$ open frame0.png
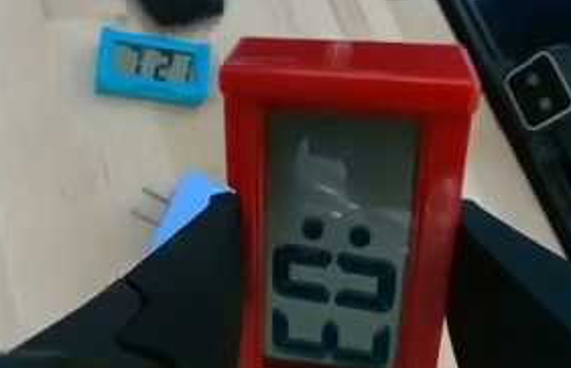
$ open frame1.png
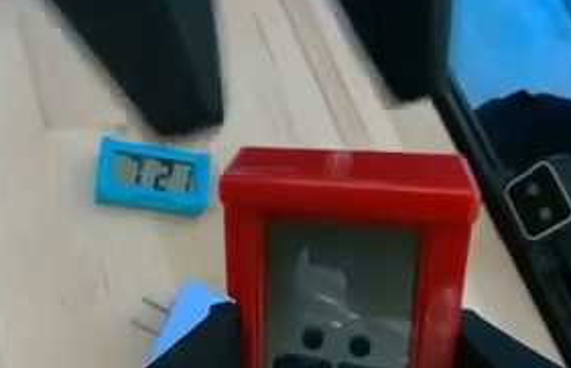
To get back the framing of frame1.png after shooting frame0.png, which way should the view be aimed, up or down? up
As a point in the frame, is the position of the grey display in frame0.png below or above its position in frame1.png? above
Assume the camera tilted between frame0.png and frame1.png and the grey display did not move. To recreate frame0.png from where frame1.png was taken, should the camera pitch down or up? down
